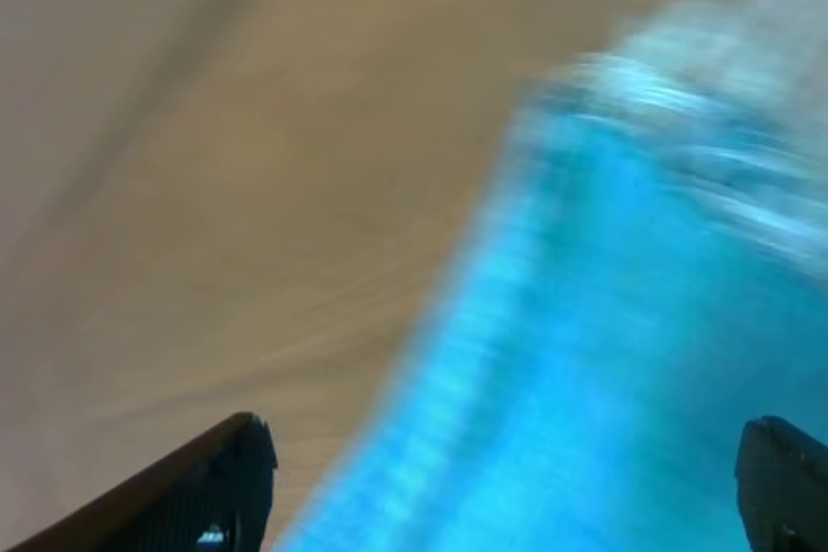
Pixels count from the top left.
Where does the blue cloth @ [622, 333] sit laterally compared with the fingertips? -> Maybe 0.030 metres to the right.
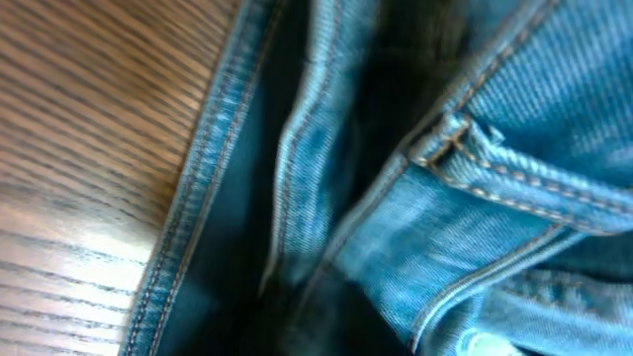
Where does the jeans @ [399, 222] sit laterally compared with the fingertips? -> Maybe 0.024 metres to the right.
